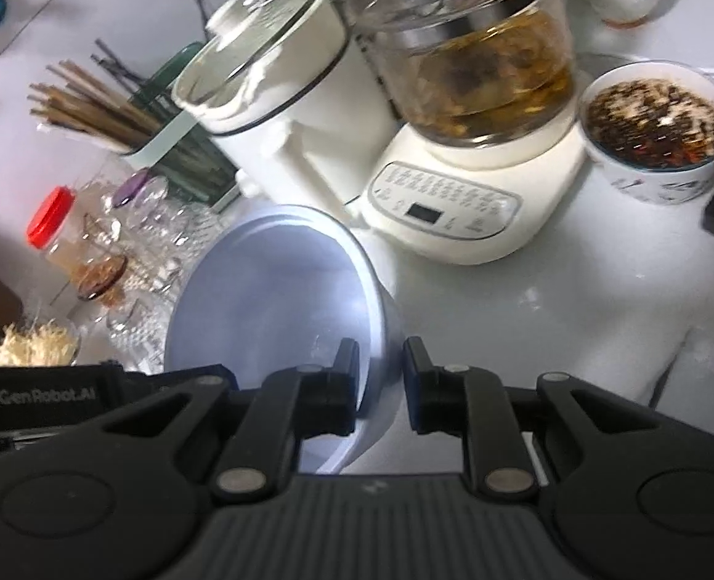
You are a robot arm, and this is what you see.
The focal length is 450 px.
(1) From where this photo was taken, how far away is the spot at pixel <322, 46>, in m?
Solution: I'd say 0.347 meters.
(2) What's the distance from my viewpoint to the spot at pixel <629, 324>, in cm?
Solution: I'd estimate 26.6 centimeters.
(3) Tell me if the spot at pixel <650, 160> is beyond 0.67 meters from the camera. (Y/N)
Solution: N
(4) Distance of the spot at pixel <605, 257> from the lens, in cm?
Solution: 29.9 centimeters or so.
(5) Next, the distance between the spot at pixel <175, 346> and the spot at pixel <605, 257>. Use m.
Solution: ~0.287 meters
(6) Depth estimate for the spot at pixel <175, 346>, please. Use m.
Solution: The camera is 0.188 meters from the spot at pixel <175, 346>.
